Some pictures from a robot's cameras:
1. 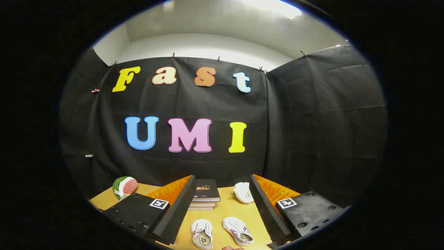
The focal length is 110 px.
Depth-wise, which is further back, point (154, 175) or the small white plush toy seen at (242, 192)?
point (154, 175)
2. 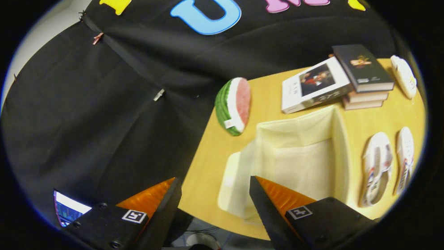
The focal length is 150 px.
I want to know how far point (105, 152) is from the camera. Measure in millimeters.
Looks like 647 millimeters.
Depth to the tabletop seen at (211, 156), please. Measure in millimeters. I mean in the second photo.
Approximately 638 millimeters.
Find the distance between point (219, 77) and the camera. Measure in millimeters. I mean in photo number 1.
Roughly 1023 millimeters.
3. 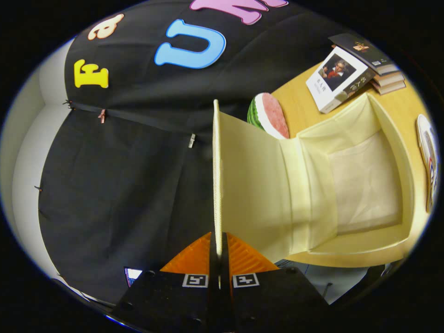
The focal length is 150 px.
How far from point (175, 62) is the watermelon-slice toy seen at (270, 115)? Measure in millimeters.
They're about 553 millimeters apart.
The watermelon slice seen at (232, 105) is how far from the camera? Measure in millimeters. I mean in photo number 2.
Depth: 575 millimeters.
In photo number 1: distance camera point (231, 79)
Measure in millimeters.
Somewhere near 1073 millimeters.
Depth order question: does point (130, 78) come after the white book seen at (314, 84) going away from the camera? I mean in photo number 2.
Yep.
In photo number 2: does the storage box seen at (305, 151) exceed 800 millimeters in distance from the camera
Nope.
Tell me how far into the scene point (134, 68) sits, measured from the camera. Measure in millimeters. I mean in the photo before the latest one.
Somewhere near 812 millimeters.
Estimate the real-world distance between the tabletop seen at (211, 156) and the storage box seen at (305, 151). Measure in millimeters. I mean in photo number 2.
They're about 397 millimeters apart.
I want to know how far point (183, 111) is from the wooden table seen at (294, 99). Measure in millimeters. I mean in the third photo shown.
Around 668 millimeters, point to point.
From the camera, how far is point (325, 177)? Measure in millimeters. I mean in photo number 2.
297 millimeters from the camera.
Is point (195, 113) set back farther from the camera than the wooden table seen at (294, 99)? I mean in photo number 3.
Yep.
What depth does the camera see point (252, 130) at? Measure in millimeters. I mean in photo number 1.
Looks like 1093 millimeters.
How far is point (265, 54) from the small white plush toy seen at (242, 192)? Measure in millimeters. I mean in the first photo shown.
About 2034 millimeters, straight-line.
